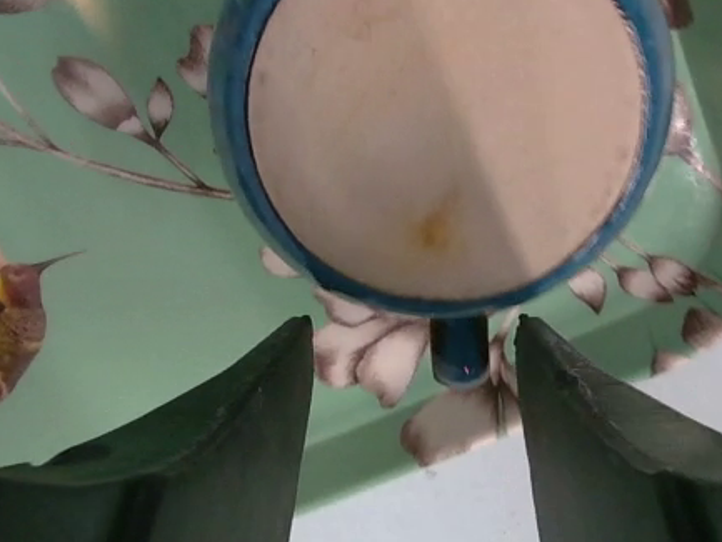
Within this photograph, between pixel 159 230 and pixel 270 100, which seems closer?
pixel 270 100

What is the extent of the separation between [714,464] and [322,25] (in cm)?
7.8

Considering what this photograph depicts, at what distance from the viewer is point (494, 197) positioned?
0.11 m

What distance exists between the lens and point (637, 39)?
0.10 meters

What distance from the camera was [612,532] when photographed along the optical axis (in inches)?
2.81

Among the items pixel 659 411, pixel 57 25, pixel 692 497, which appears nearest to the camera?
pixel 692 497

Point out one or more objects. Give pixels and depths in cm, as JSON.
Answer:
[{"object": "green flowered tray", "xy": [84, 286], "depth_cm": 18.9}, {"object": "blue mug", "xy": [444, 102], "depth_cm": 10.1}]

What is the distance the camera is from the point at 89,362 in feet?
0.65

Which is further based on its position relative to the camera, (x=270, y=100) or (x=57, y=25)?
(x=57, y=25)

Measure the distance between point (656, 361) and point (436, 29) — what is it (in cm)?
12.0

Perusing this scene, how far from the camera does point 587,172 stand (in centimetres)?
10.3

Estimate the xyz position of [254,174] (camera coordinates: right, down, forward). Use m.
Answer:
(-0.017, -0.016, 0.108)

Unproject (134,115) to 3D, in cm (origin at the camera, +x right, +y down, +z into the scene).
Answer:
(-5.7, -3.9, 16.9)

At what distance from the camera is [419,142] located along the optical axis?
10.3cm

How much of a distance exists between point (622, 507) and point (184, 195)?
139mm

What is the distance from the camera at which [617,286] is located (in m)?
0.18

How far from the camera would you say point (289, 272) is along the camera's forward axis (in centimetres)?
18.3

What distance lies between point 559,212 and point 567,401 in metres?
0.03
